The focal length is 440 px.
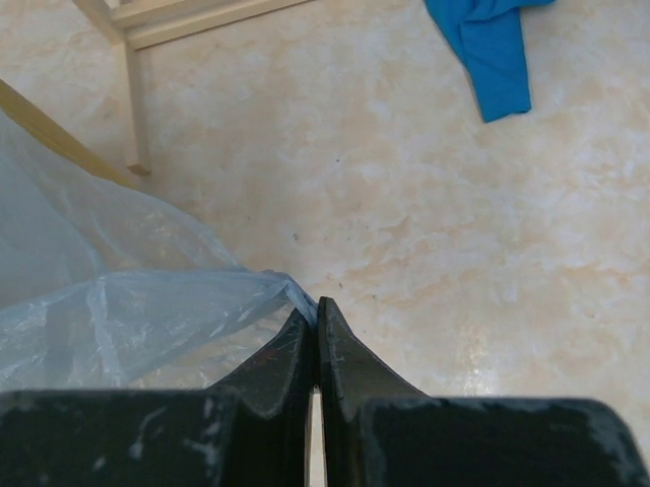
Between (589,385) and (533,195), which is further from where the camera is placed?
(533,195)

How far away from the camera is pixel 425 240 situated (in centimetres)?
36.0

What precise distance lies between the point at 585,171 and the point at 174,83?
376 mm

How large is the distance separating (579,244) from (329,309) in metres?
0.295

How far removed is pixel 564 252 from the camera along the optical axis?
0.345 metres

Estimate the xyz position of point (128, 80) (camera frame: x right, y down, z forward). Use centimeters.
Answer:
(-17.9, -14.8, 39.9)

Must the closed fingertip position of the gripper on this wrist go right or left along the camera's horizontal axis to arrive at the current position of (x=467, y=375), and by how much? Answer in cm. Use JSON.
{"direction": "right", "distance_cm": 11.2}

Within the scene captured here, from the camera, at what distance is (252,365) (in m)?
0.089

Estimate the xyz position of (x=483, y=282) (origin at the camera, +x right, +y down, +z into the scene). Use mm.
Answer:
(126, 31, 347)

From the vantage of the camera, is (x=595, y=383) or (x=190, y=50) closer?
(x=595, y=383)

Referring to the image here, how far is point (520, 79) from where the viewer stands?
1.208 feet

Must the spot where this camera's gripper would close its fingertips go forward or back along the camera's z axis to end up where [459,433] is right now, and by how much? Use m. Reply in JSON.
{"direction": "back", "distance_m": 0.118}

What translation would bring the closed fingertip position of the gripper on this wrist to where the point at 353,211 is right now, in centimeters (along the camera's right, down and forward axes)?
(2.7, -4.8, 22.3)

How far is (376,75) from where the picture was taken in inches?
15.61

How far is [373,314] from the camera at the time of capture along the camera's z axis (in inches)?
13.86

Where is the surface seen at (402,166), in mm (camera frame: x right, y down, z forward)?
(67, -65, 375)

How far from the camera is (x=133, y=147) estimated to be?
1.261 ft

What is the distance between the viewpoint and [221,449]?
31mm

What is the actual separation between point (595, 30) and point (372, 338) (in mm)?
333

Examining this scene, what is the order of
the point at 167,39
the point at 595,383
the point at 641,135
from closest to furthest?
the point at 595,383 < the point at 641,135 < the point at 167,39

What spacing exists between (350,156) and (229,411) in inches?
14.23

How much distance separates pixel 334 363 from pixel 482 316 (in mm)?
283

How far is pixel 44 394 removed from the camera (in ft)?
0.107

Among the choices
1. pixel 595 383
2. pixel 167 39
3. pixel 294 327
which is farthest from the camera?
pixel 167 39

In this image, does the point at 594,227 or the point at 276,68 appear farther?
the point at 276,68

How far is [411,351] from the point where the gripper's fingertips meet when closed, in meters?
0.216

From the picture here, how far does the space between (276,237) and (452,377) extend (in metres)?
0.181
